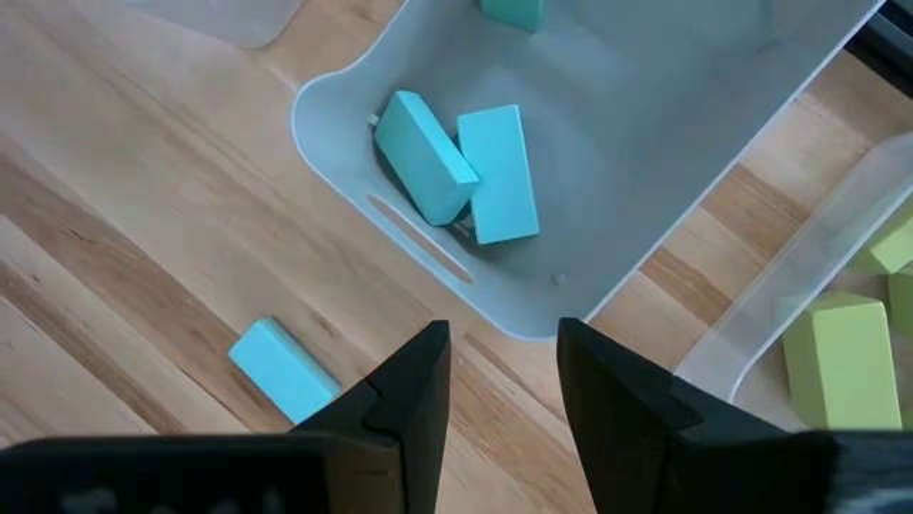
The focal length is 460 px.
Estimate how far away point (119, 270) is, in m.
0.282
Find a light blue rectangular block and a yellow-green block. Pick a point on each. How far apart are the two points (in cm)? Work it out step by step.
Light blue rectangular block: at (492, 143), depth ~ 21.3 cm
Yellow-green block: at (835, 340), depth ~ 20.1 cm
Offset in the image plane ~ 17.4 cm
Depth offset = 21.3 - 20.1 = 1.2 cm
Straight-line distance = sqrt(offset in the image plane**2 + depth offset**2) = sqrt(17.4**2 + 1.2**2) = 17.4 cm
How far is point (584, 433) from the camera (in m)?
0.087
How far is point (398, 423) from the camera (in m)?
0.061
